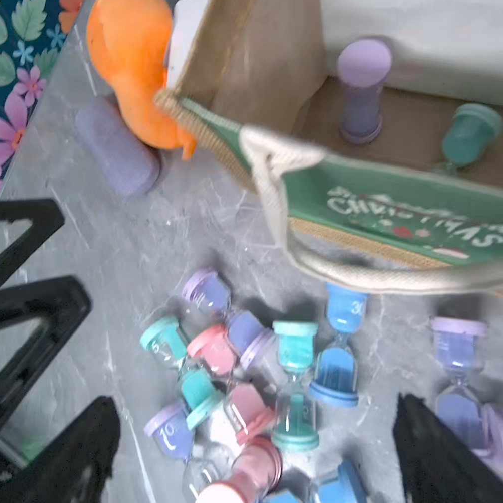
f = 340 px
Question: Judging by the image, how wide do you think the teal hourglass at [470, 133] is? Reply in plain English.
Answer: The physical width of the teal hourglass at [470, 133] comes out to 0.037 m.

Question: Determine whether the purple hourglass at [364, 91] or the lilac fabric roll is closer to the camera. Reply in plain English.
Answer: The nearer to the camera, of the purple hourglass at [364, 91] and the lilac fabric roll, is the purple hourglass.

